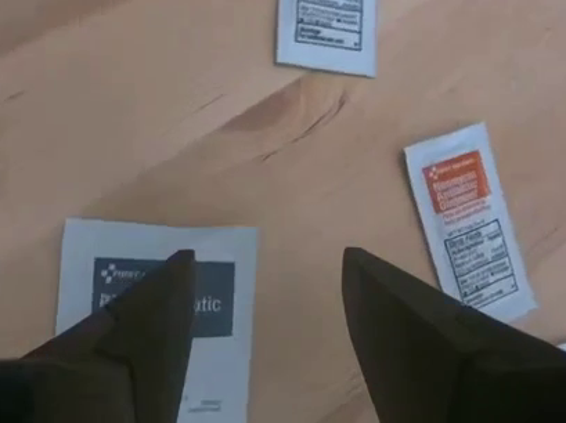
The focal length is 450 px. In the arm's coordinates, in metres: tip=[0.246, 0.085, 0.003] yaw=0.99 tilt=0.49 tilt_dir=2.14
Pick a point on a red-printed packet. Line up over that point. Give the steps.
Red-printed packet: at (471, 221)
Where the gripper would land: (258, 262)
Error right in the image ≈ 0.068 m
Error up in the image ≈ 0.011 m
Image right, in the arm's axes = (cos(yaw), sin(yaw)) = (cos(0.99), sin(0.99)) = (0.549, 0.836)
Image up, in the arm's axes = (-sin(yaw), cos(yaw)) = (-0.836, 0.549)
Move = error right × image right + error up × image up = 0.068 × (0.549, 0.836) + 0.011 × (-0.836, 0.549) = (0.028, 0.063) m
Goal = tip + move = (0.246, 0.085) + (0.028, 0.063) = (0.274, 0.148) m
Length of the move = √(0.028² + 0.063²) = 0.069 m
Lined up already (within 0.02 m)? 0.069 ≥ 0.02, so no
